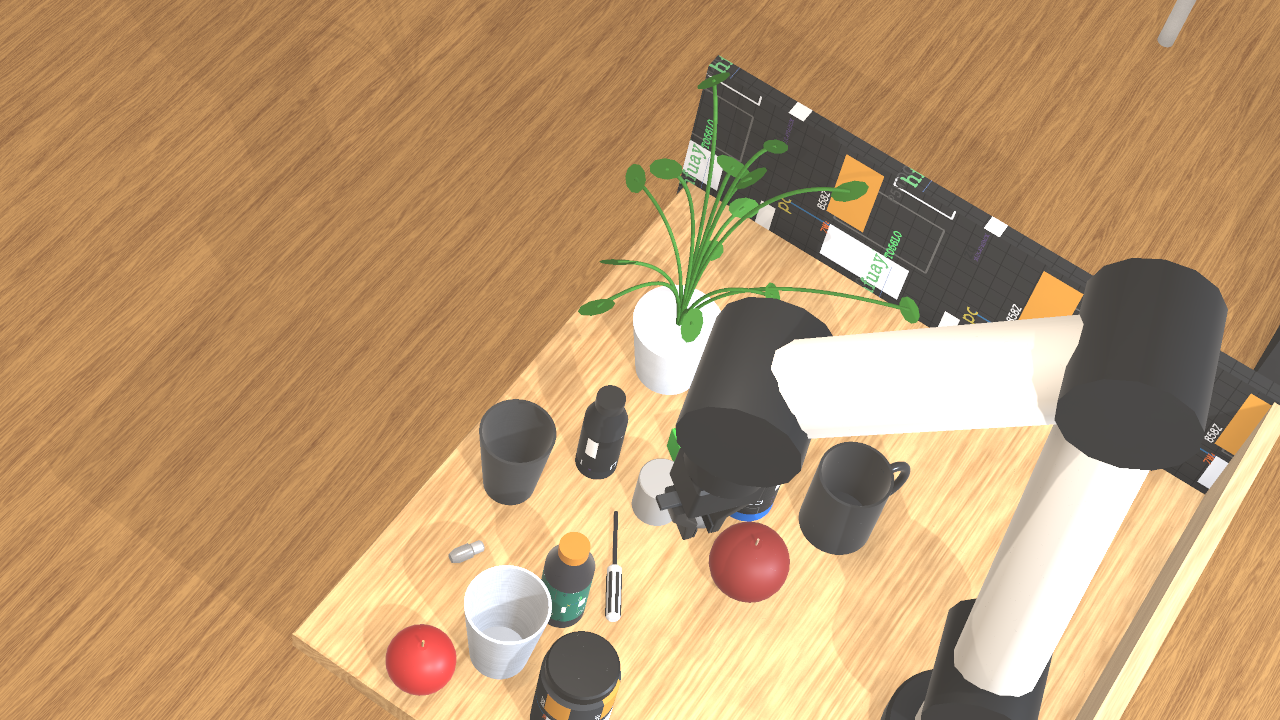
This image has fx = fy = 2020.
the mug located at (853, 485) z distance from camera: 2.1m
the point at (7, 153) depth estimate: 3.0m
straight-line distance the jar located at (577, 679) to the mug located at (853, 485): 0.4m
point-to-point distance the cup located at (515, 443)–the bottle located at (602, 434): 0.1m
measured depth of the jar located at (577, 679): 1.8m
